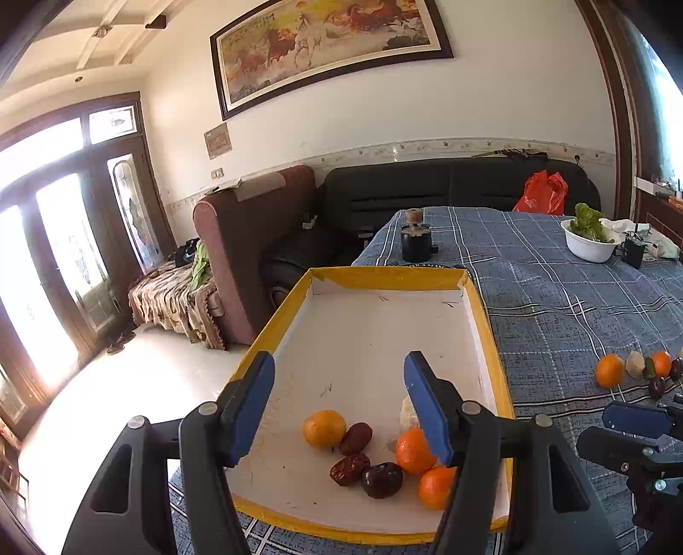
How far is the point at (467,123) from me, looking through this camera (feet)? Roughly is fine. 4
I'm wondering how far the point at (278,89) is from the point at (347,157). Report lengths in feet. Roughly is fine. 3
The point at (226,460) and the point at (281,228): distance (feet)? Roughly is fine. 5
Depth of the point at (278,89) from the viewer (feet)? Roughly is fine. 5
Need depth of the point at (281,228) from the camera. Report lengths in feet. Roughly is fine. 5
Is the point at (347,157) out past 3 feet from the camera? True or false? true
